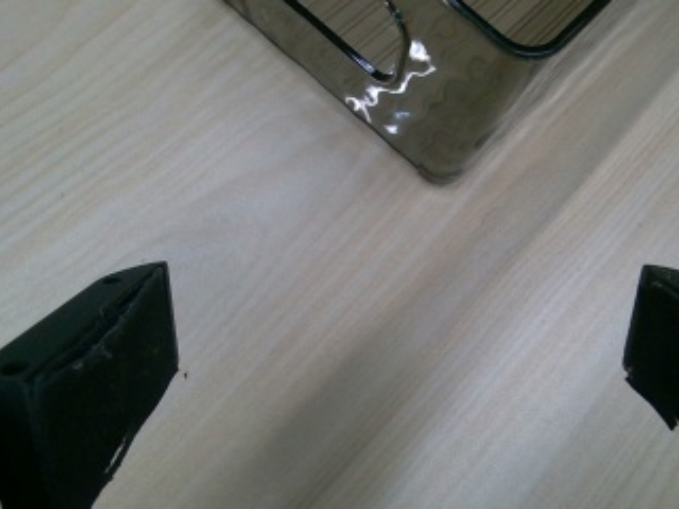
Query: How far apart, point to point, are the spot at (168, 143) and the tray at (438, 126)? Use a full sentence.
Result: From the spot at (168, 143) to the tray at (438, 126) it is 10.2 cm.
Query: For the spot at (51, 62) and the spot at (380, 47), whose distance to the camera is larger? Use a full sentence.
Result: When the spot at (51, 62) and the spot at (380, 47) are compared by camera distance, the farther is the spot at (51, 62).
Query: Find the distance between the tray at (438, 126) and the camera. Use a full sentence.
Result: The tray at (438, 126) lies at roughly 14.9 cm from the camera.
Query: Measure the spot at (51, 62) to the spot at (380, 47), straight line. Use a full sentence.
Result: Going straight from the spot at (51, 62) to the spot at (380, 47) covers 13.6 cm.
Query: Distance from camera: which is greater, the spot at (493, 446) or the spot at (168, 143)? Use a full sentence.
Result: In this photo, of the spot at (493, 446) and the spot at (168, 143), the more distant one is the spot at (168, 143).
Query: Which one's further back, the spot at (119, 433) or the spot at (11, 113)? Use a full sentence.
Result: Measured from the camera, the farther of the spot at (119, 433) and the spot at (11, 113) is the spot at (11, 113).
Query: More than 11 cm between the camera and the spot at (510, 308)?
Result: Yes.
